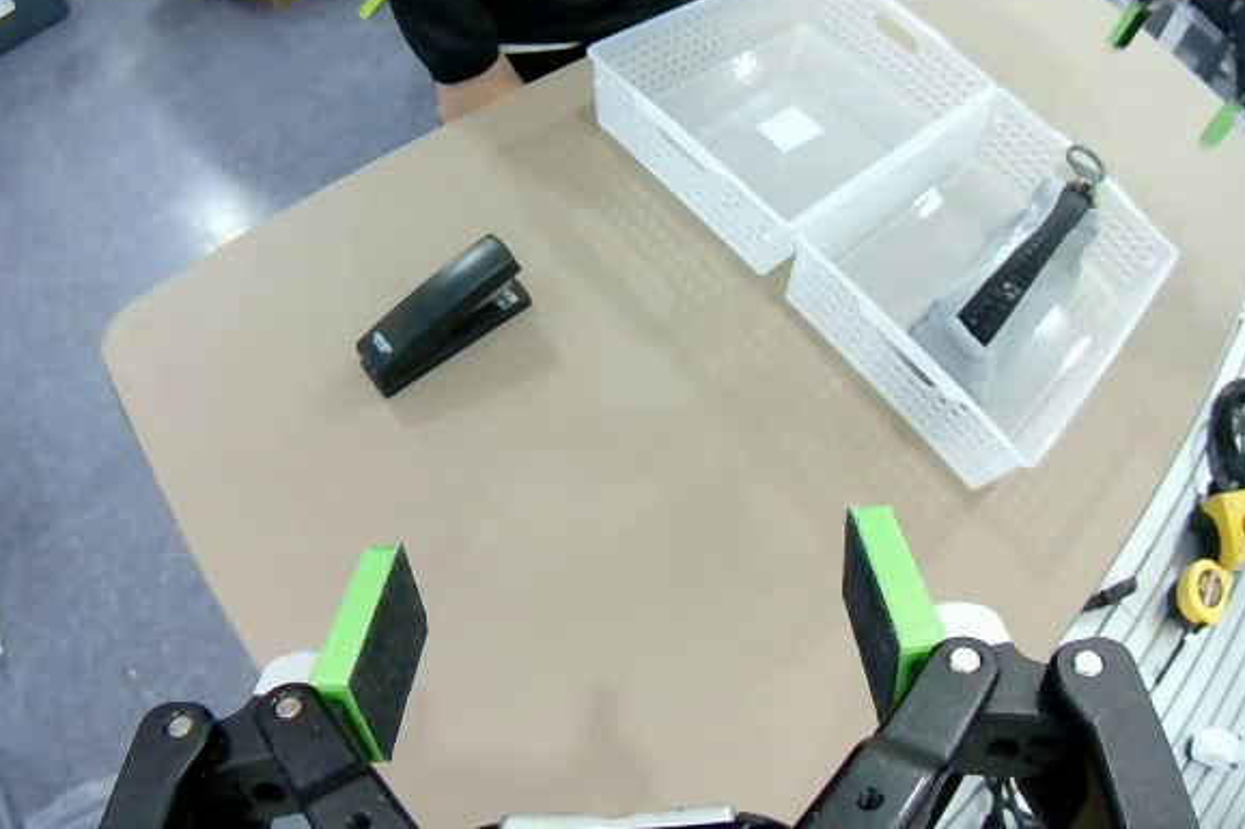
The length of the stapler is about 11.6 centimeters.
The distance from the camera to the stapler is 47.4 centimeters.
